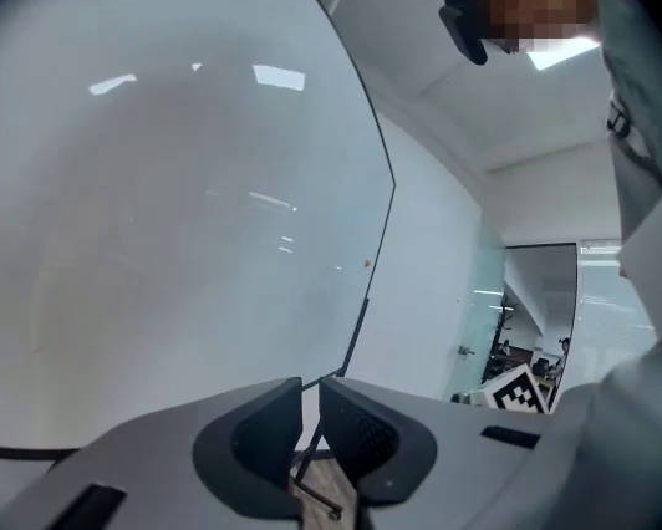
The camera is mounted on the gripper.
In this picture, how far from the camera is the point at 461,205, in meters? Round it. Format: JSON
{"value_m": 1.57}

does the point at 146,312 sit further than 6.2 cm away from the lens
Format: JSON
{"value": true}

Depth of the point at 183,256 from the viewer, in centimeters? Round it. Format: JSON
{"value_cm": 17}

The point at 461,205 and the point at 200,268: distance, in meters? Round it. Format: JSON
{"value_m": 2.03}

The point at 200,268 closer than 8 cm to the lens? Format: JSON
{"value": false}

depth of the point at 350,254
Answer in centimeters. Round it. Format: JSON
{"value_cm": 56}

